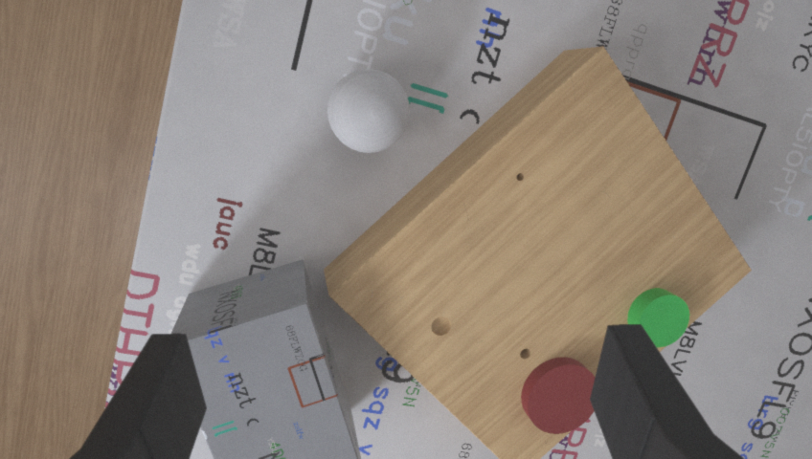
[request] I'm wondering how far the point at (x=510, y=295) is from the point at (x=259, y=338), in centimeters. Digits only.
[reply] 13.7
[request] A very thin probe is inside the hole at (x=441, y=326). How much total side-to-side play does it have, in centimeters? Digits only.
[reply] 1.1
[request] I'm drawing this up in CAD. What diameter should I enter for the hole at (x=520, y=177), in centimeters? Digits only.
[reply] 0.4
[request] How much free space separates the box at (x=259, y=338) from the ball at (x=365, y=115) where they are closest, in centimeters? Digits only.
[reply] 7.2
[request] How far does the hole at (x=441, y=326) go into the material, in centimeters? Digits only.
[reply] 0.4
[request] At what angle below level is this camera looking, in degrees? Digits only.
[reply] 71
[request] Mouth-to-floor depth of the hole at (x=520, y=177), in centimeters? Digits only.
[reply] 0.6
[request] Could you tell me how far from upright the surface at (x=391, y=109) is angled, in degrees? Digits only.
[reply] 66
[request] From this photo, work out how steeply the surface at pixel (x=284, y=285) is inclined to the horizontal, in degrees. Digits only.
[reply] 90
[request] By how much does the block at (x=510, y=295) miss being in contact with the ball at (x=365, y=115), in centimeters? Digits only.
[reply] 3.2
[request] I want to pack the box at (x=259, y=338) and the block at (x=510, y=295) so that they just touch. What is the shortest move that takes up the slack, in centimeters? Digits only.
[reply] 1.0
